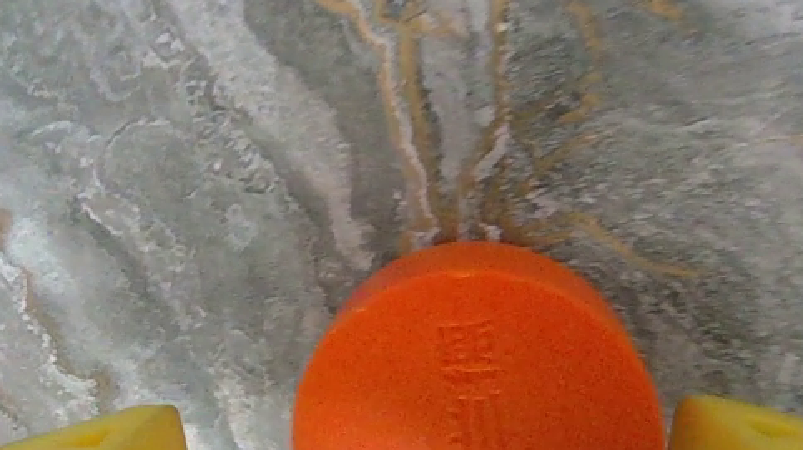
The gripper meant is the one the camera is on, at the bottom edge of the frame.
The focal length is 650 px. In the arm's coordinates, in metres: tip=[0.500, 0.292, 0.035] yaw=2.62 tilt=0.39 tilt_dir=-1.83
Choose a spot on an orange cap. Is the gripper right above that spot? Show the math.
Orange cap: pixel (477, 425)
Going straight down, the gripper lands at: (428, 432)
Error right in the picture ≈ 0.007 m
Error up in the picture ≈ 0.005 m
Picture right, in the arm's axes = (cos(yaw), sin(yaw)) = (cos(2.62), sin(2.62)) = (-0.867, 0.498)
Picture up, in the arm's axes = (-sin(yaw), cos(yaw)) = (-0.498, -0.867)
Move = error right × picture right + error up × picture up = 0.007 × (-0.867, 0.498) + 0.005 × (-0.498, -0.867) = (-0.009, -0.001) m
New position = tip + move = (0.500, 0.292) + (-0.009, -0.001) = (0.491, 0.291) m
Length of the move = √((-0.009)² + (-0.001)²) = 0.009 m
Lined up (within 0.02 m)? 0.009 < 0.02, so yes
